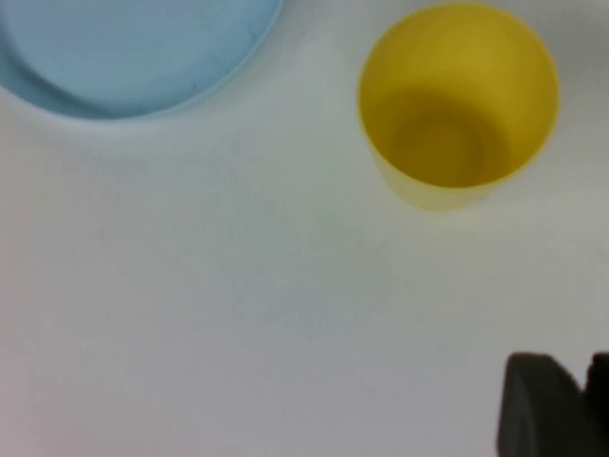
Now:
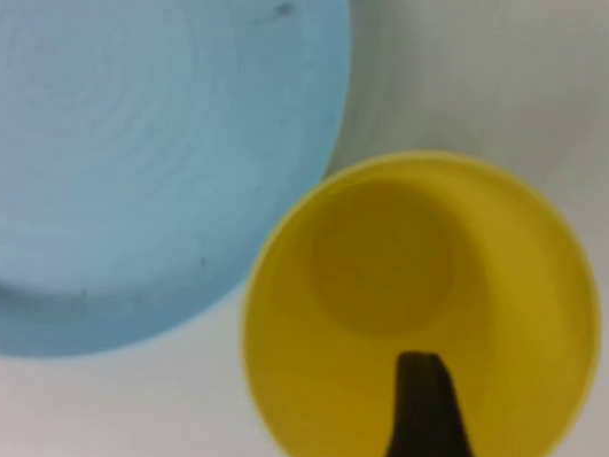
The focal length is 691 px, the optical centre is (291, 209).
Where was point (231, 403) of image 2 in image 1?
[333, 279]
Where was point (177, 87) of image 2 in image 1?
[303, 67]
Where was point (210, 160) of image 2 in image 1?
[323, 111]
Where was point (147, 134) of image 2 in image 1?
[282, 97]
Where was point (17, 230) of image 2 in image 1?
[194, 158]
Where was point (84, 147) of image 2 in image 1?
[241, 105]
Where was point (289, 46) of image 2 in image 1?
[376, 36]
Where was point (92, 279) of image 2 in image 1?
[240, 190]
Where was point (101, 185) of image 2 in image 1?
[250, 129]
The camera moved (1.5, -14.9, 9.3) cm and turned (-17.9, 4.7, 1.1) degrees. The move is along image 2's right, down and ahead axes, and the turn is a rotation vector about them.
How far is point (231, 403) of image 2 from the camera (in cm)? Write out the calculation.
Match in image 1: (333, 279)
Lens distortion: small
With the camera's turn undone = (333, 279) rotated by (17.9, -4.7, -1.1) degrees = (275, 60)
Disparity in y = 60 - 403 = -343 px
Pixels from centre = 60 - 209 = -149 px
Depth = (focal length × move down - pixels from centre × move ahead) / disparity = (691 × (-14.9) - (-149) × 9.3) / (-343) = (-10295.9 - (-1385.7)) / (-343) = -8910.2 / (-343) = 26.0 cm
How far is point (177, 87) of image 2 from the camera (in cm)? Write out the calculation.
Match in image 1: (303, 67)
Lens distortion: small
With the camera's turn undone = (303, 67) rotated by (17.9, -4.7, -1.1) degrees = (238, -183)
Disparity in y = -183 - 87 = -270 px
Pixels from centre = -183 - 209 = -392 px
Depth = (focal length × move down - pixels from centre × move ahead) / disparity = (691 × (-14.9) - (-392) × 9.3) / (-270) = (-10295.9 - (-3645.6)) / (-270) = -6650.3 / (-270) = 24.6 cm
